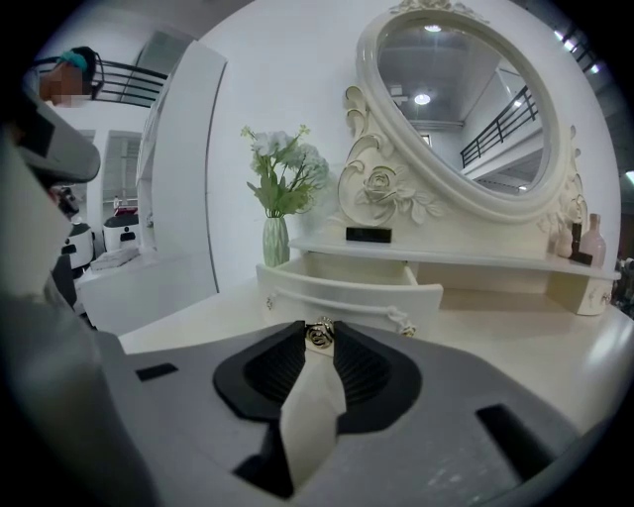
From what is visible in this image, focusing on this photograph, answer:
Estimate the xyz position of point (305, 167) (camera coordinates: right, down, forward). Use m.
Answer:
(-0.020, -0.128, 0.215)

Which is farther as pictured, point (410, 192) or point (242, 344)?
point (410, 192)

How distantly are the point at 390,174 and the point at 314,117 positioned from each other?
27.6 centimetres

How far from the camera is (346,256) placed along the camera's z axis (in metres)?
0.204

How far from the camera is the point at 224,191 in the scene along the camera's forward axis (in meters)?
0.533

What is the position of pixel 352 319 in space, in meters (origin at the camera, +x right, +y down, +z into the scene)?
(0.029, 0.060, 0.122)

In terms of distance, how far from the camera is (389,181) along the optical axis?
23.5cm

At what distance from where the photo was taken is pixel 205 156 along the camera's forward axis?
548mm

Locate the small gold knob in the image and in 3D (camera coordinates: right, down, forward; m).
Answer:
(320, 335), at (0.002, 0.063, 0.101)

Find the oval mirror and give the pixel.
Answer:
[466,108]

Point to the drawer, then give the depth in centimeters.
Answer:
(347, 290), 12.2 centimeters

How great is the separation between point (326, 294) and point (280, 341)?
0.059 meters

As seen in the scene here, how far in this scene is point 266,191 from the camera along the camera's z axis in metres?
0.253

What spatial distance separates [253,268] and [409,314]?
535mm

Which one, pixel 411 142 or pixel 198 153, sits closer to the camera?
pixel 411 142

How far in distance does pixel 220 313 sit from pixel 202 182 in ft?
2.219

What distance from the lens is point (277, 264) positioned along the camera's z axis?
294 millimetres

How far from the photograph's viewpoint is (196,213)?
0.568 meters

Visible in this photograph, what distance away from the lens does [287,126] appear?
14.24 inches

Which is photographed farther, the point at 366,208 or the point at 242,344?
the point at 366,208
